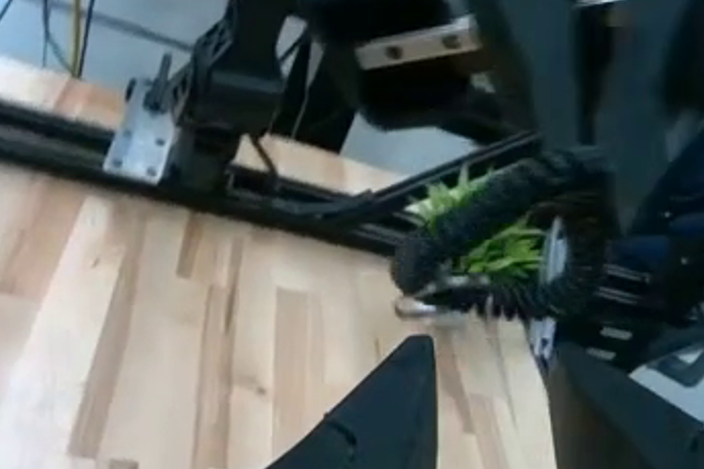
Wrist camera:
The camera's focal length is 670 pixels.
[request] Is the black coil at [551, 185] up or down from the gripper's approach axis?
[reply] It's up in the gripper's frame.
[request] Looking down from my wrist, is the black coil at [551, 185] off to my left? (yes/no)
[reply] no
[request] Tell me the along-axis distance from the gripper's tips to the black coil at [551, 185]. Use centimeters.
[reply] Still 3.0 centimeters.
